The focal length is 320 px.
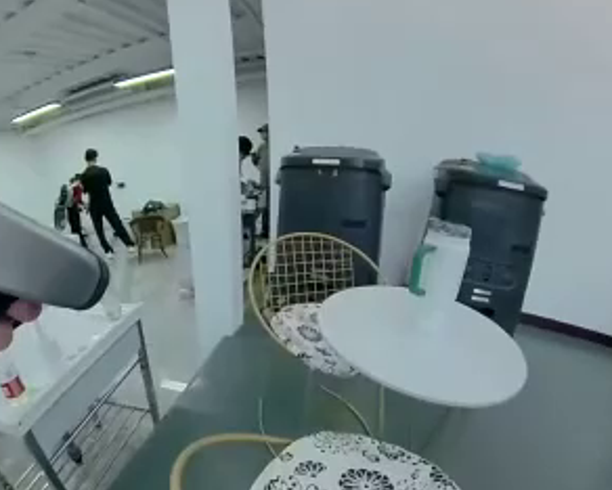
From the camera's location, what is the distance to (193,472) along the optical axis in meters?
0.92

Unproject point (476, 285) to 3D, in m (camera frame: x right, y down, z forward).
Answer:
(0.919, 0.171, 1.721)

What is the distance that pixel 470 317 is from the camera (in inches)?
32.99

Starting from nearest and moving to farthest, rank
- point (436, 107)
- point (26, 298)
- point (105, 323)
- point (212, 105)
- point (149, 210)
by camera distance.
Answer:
1. point (26, 298)
2. point (105, 323)
3. point (212, 105)
4. point (436, 107)
5. point (149, 210)

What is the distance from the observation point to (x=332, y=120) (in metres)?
2.22

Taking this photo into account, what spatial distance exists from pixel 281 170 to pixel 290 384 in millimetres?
1140

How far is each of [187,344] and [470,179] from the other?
2035 millimetres

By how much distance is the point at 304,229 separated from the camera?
176.0 cm

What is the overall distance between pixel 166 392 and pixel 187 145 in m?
1.46

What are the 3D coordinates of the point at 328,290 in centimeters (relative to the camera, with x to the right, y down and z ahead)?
(9.8, 19.0, 140.8)

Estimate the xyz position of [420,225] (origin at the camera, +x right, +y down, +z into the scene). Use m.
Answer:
(0.764, -0.151, 2.262)

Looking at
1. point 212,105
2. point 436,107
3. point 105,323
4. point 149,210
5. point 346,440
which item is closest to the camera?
point 346,440

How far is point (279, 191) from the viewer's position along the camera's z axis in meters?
1.81

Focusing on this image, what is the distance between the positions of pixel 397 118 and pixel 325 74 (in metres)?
0.52

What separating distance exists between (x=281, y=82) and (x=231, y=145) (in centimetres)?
77.9

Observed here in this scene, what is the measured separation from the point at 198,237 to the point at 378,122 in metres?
1.36

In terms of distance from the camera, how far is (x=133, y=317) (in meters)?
1.04

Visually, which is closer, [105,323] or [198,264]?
[105,323]

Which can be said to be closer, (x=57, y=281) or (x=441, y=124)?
(x=57, y=281)

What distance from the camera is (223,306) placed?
6.232ft

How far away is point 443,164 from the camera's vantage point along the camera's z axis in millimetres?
1968

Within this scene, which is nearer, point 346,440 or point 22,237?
point 22,237

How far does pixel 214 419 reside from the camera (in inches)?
47.62
